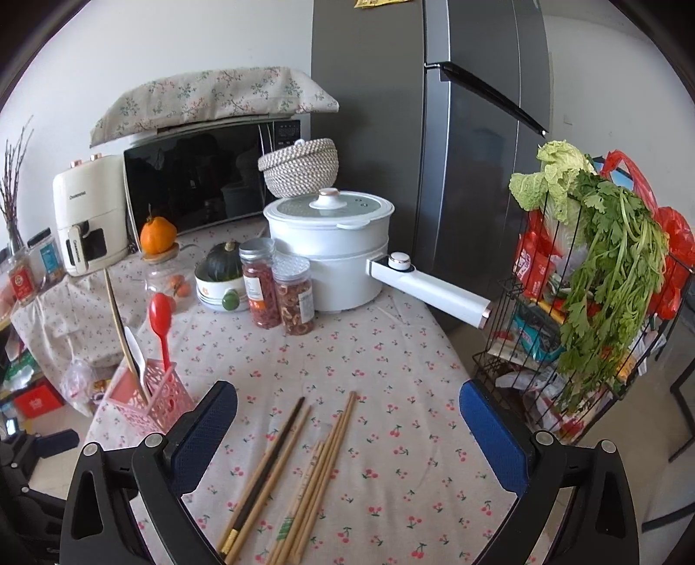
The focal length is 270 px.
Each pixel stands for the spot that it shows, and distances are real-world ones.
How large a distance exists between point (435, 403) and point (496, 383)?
21.0cm

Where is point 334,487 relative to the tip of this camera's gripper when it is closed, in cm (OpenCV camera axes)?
(-1.7, 15.4, 10.6)

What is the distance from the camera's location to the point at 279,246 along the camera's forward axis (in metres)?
0.420

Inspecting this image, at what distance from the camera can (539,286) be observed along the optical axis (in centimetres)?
33.2

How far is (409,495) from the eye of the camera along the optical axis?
8.85 inches

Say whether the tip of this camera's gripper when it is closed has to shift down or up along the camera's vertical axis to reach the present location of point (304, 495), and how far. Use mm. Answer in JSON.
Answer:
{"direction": "down", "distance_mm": 157}

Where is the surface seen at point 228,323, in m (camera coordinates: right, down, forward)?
(-0.221, 0.032, 0.453)

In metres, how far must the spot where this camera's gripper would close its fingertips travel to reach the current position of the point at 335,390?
0.234

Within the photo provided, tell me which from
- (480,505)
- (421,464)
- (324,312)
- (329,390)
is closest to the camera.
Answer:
(480,505)

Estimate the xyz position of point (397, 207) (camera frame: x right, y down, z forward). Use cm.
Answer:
(12.2, -25.1, 64.5)

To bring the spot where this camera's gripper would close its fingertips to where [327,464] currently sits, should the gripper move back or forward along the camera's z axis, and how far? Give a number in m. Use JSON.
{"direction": "forward", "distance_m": 0.126}

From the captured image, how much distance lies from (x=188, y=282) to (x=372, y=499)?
1.786ft

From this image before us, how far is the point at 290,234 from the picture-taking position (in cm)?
39.6

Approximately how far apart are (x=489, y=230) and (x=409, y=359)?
1.869 feet

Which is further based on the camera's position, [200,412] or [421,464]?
[421,464]

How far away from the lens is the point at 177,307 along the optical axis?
1.582ft

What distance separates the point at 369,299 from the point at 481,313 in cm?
21.7

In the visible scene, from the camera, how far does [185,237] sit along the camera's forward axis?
57.1cm

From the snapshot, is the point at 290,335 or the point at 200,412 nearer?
the point at 200,412

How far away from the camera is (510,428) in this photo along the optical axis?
7.0 cm

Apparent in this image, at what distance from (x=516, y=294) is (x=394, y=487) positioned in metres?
0.341

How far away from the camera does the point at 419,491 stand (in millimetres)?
227

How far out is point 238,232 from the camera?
65.1cm

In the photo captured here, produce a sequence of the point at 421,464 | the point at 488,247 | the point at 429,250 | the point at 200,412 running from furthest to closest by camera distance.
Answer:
the point at 488,247, the point at 429,250, the point at 421,464, the point at 200,412

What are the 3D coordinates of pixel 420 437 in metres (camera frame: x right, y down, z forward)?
(0.084, 0.156, 0.286)

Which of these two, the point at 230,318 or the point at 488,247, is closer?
the point at 230,318

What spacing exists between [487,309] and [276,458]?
1.058 feet
